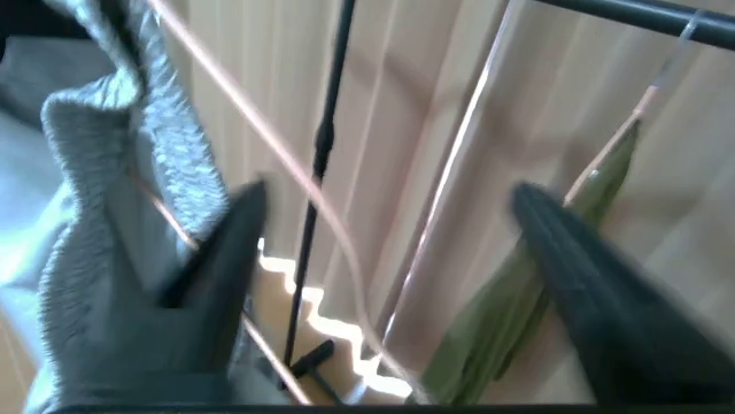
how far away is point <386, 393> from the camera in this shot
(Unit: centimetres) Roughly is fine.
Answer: 112
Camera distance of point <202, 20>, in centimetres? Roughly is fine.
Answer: 100
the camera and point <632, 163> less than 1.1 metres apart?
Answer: Yep.
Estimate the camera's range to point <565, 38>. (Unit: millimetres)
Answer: 567
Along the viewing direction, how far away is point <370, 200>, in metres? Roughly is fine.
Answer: 0.95
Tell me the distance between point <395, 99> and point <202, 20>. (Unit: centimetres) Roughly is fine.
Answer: 62
